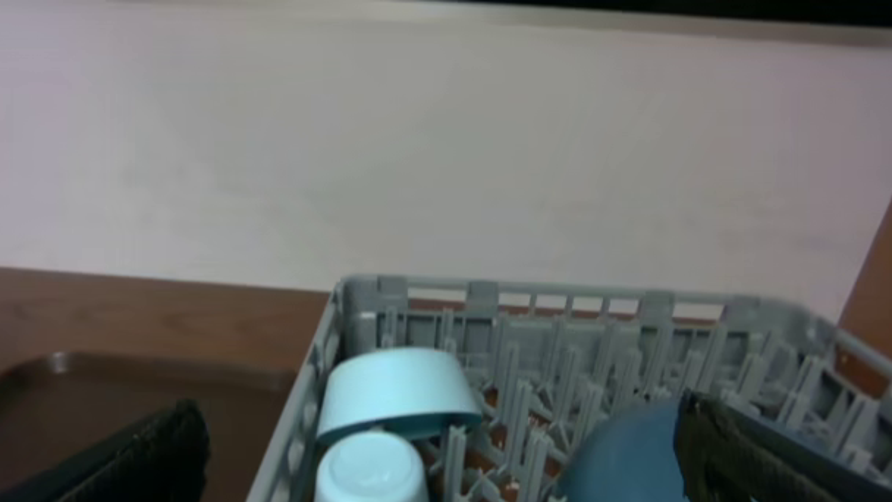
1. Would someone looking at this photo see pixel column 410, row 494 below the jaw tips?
Yes.
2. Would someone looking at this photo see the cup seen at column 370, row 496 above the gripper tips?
No.
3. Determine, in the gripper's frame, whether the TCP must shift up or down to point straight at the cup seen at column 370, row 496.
For pointing at the cup seen at column 370, row 496, the required vertical shift in gripper coordinates is down.
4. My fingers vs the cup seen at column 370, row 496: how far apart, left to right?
Roughly 0.030 m left for the cup seen at column 370, row 496.
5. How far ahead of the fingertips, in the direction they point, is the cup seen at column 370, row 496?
0.093 m from the fingertips.
